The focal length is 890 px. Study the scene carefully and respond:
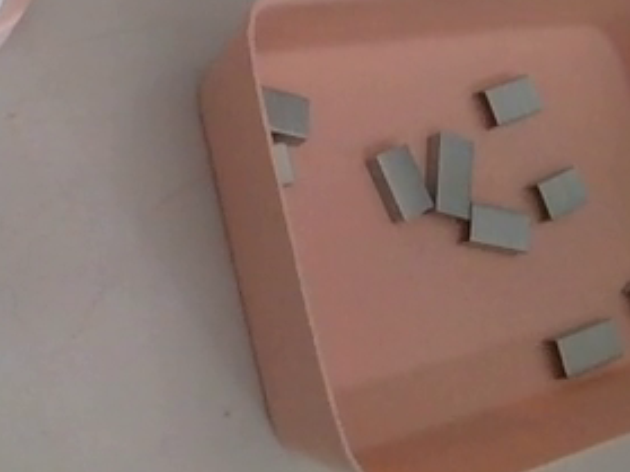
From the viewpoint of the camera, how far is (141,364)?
0.222 meters

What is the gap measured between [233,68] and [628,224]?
6.51 inches

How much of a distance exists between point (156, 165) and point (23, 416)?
7.4 centimetres

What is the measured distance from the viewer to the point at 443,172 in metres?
0.276

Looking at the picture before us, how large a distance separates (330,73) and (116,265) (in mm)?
89

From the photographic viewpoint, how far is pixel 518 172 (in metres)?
0.297

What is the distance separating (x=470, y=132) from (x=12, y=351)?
15.9 centimetres

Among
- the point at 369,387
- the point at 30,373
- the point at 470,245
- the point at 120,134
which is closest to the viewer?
the point at 30,373

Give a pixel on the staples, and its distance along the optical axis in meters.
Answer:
(461, 181), 0.278 meters

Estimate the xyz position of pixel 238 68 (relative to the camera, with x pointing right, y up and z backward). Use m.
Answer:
(-0.019, 0.040, -0.212)

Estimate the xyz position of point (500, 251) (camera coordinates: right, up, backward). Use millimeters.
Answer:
(55, -5, -287)

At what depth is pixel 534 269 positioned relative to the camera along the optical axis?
11.56 inches

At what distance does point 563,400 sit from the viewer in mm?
282

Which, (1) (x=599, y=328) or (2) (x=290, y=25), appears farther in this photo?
(1) (x=599, y=328)

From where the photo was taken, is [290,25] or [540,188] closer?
[290,25]

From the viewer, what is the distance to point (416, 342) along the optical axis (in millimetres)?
266

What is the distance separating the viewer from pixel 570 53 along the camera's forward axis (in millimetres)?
319

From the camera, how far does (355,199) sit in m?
0.263
